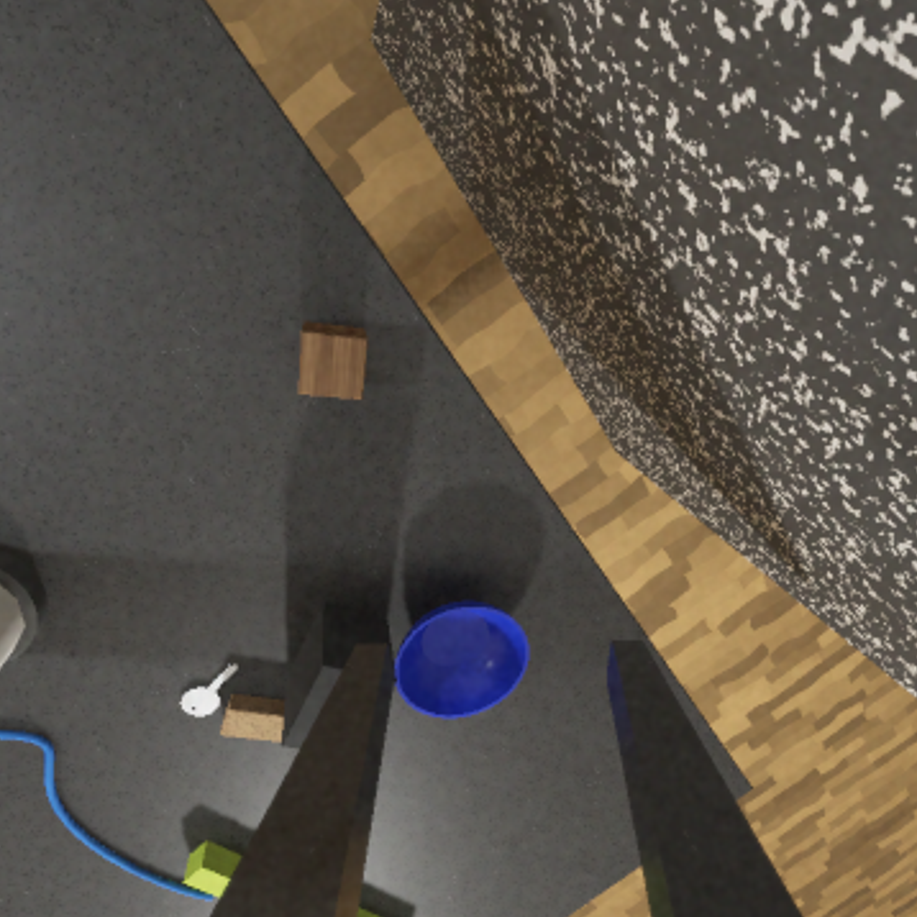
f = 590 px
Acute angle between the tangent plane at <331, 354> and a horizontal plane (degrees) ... 0°
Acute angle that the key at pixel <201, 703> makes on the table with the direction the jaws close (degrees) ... 51°
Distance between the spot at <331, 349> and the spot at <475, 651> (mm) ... 286 mm
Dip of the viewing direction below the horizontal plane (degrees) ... 66°
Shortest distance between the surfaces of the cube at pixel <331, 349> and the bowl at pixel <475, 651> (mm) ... 174 mm
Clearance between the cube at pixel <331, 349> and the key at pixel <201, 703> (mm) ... 230 mm
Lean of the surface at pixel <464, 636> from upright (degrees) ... 90°
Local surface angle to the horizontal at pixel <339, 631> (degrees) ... 90°
